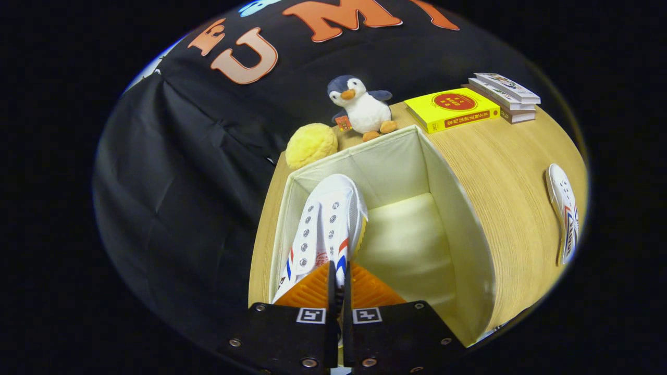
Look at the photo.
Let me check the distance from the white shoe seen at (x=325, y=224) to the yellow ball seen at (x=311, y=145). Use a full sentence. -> The yellow ball seen at (x=311, y=145) lies at a distance from the white shoe seen at (x=325, y=224) of about 32.4 cm.
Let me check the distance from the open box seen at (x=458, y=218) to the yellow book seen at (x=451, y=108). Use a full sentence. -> The yellow book seen at (x=451, y=108) lies at a distance from the open box seen at (x=458, y=218) of about 39.2 cm.
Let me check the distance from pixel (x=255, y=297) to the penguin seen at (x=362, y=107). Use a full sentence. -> The penguin seen at (x=362, y=107) lies at a distance from pixel (x=255, y=297) of about 62.9 cm.
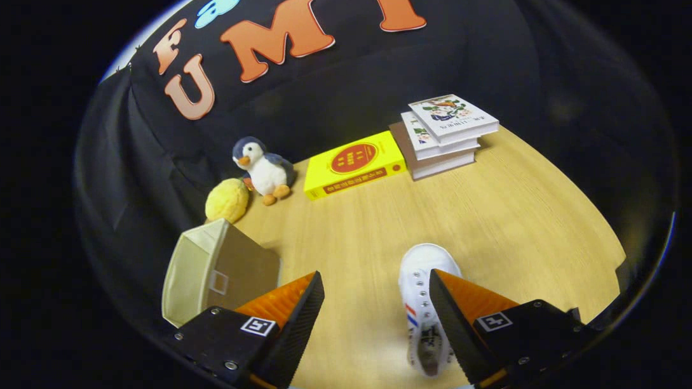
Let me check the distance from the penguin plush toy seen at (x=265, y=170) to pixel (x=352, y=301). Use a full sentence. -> Pixel (x=352, y=301) lies at a distance from the penguin plush toy seen at (x=265, y=170) of about 45.6 cm.
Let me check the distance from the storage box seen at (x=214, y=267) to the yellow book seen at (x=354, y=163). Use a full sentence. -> The yellow book seen at (x=354, y=163) lies at a distance from the storage box seen at (x=214, y=267) of about 40.4 cm.
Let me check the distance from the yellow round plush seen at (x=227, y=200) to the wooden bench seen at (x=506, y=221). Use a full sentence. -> The wooden bench seen at (x=506, y=221) lies at a distance from the yellow round plush seen at (x=227, y=200) of about 70.1 cm.
